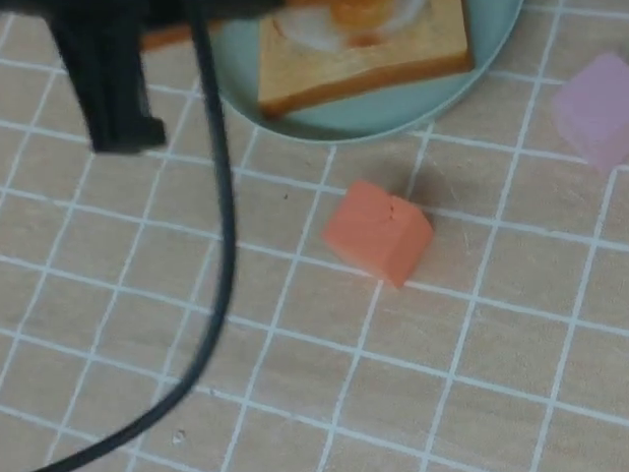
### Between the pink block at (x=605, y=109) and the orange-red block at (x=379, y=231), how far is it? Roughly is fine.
12 cm.

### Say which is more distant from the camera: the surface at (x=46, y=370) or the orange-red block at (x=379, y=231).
The surface at (x=46, y=370).

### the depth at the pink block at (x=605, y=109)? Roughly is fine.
41 cm.

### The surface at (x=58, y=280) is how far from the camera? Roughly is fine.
52 cm.

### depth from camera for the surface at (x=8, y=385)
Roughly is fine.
51 cm.

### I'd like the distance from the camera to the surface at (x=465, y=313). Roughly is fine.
44 cm.

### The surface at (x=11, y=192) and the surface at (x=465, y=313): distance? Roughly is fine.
28 cm.

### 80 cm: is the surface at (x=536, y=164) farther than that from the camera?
No.

